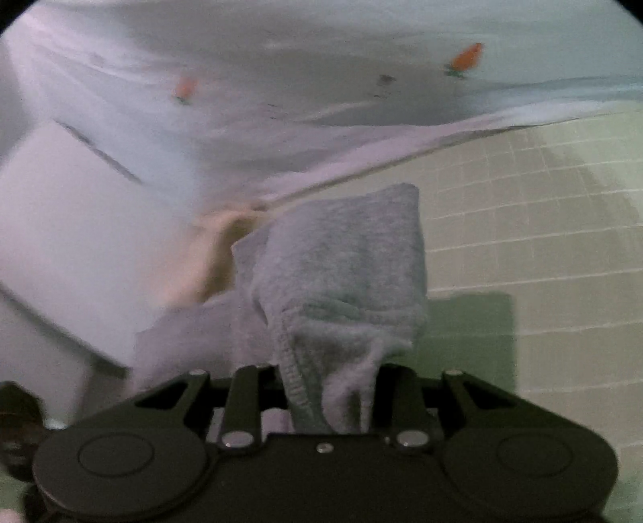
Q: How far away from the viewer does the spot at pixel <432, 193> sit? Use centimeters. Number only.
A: 34.3
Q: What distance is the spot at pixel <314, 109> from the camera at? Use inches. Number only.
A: 17.3
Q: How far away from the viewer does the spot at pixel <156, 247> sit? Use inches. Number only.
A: 24.1
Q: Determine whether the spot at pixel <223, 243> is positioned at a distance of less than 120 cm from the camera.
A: yes
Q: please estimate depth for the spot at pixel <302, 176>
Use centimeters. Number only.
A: 53.1
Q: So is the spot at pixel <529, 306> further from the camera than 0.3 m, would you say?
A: no
